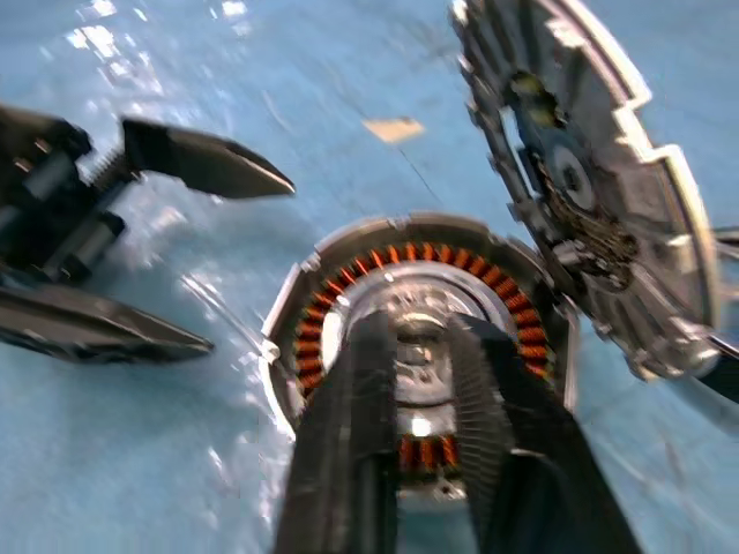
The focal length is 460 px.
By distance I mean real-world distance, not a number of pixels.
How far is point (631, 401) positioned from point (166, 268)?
0.191m

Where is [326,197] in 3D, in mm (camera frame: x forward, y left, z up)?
(221, 18, 40)

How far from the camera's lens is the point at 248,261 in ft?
0.665

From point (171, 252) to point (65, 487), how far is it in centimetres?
10.3

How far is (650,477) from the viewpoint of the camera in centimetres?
13.4

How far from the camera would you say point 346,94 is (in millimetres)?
274

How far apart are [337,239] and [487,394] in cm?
9.1

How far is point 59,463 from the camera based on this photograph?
15.6cm

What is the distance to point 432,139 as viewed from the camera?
0.239 m

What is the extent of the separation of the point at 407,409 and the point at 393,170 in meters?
0.144

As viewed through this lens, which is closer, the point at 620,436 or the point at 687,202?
the point at 687,202

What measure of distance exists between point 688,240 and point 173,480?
0.154 metres

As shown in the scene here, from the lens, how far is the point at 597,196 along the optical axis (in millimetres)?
86

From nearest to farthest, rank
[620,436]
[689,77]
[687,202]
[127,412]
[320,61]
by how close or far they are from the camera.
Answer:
[687,202]
[620,436]
[127,412]
[689,77]
[320,61]

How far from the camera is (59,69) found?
0.340 metres

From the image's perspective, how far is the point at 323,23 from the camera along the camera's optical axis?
0.336m

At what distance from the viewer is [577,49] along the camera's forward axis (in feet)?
0.229

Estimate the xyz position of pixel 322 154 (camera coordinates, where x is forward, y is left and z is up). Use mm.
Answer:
(241, 21, 67)

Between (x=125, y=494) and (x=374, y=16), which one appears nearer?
(x=125, y=494)

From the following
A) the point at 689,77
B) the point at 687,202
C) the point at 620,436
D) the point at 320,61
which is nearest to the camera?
the point at 687,202

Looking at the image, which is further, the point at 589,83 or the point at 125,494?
the point at 125,494

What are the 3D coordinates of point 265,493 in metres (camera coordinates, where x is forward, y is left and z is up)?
(0.142, 0.031, -0.067)

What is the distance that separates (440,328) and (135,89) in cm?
29.3
